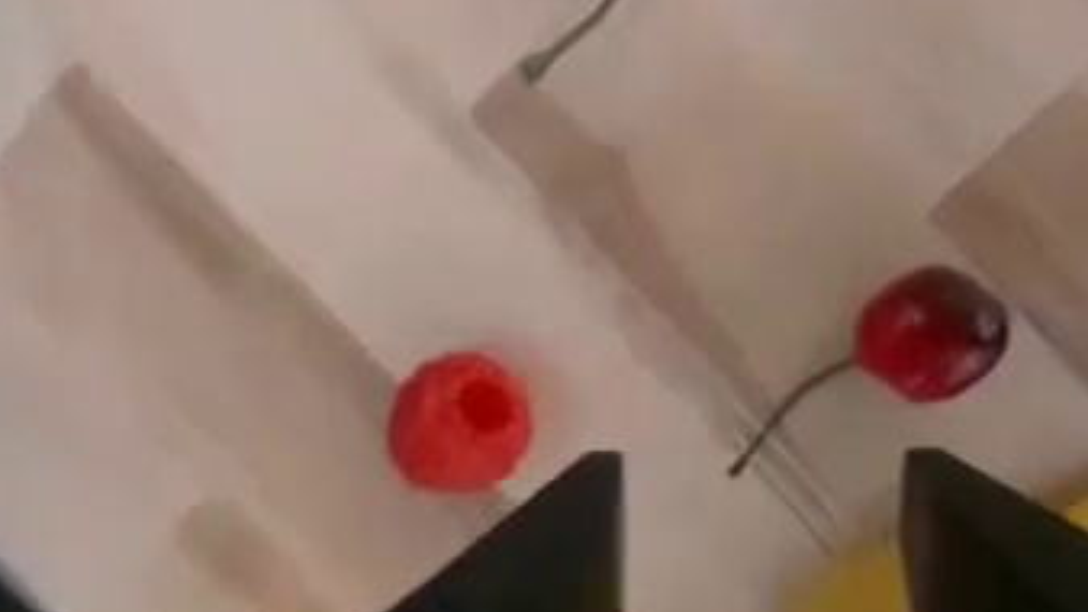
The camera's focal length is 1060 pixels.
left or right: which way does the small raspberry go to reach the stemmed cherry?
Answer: right
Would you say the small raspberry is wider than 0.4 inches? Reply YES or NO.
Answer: YES
